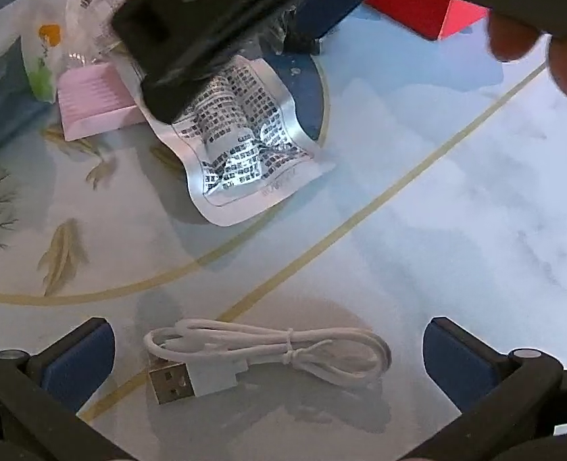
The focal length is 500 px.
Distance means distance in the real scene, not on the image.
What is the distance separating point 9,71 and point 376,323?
0.183 metres

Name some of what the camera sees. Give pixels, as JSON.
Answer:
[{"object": "coiled white USB cable", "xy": [269, 354]}]

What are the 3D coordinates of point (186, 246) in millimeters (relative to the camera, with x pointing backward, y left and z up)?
(-182, 35, -6)

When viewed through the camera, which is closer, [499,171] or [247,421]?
[247,421]

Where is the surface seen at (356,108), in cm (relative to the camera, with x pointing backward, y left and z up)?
(-23.6, -3.5, 5.8)

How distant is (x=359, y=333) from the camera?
0.531ft

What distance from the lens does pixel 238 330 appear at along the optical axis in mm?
158

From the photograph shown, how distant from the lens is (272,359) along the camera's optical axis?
154mm

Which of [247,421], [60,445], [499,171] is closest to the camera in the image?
[60,445]

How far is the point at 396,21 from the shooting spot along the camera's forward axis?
293 millimetres

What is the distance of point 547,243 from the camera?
19.9 cm

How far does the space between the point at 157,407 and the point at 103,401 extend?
0.68 inches

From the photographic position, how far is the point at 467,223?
7.92 inches

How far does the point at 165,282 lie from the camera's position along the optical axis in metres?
0.172

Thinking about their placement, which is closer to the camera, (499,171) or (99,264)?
(99,264)

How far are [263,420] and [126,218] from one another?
0.297 ft

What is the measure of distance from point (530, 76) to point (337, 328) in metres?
0.216

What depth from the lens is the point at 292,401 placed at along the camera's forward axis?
0.503 feet
